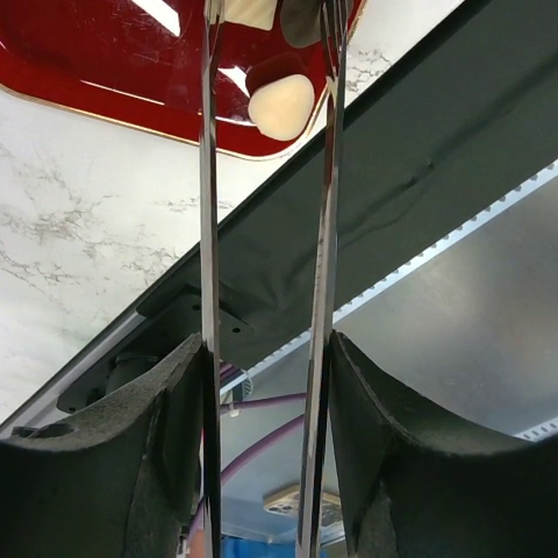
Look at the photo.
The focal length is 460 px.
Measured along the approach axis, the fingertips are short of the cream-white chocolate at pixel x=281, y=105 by 0.133 meters.
